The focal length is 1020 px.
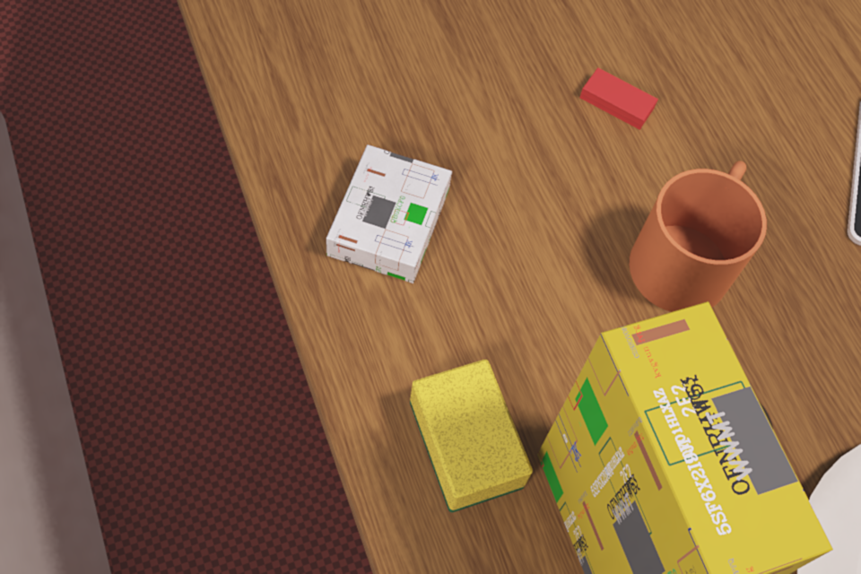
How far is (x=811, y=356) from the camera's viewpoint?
764 mm

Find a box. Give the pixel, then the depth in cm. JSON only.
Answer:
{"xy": [388, 213], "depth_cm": 76.3}

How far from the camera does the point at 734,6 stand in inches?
36.21

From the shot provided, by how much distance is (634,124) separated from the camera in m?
0.846

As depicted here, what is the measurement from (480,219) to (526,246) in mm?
42

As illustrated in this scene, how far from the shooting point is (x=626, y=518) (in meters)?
0.570

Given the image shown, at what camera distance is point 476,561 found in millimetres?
677

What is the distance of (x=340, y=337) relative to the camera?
2.440 feet

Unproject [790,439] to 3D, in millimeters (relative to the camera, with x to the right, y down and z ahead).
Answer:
(257, 109, 732)

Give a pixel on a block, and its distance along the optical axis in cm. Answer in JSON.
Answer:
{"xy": [618, 98], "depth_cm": 84.5}

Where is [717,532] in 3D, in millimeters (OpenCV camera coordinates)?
(136, 117, 488)

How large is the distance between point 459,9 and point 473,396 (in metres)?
0.378

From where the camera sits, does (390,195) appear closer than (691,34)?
Yes

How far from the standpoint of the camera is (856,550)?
0.694 m

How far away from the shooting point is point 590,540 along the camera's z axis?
645 mm

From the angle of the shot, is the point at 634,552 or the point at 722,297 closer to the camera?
the point at 634,552

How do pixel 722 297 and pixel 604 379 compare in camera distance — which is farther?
pixel 722 297

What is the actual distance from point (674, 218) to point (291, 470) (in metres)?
0.966

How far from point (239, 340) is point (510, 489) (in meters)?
1.075
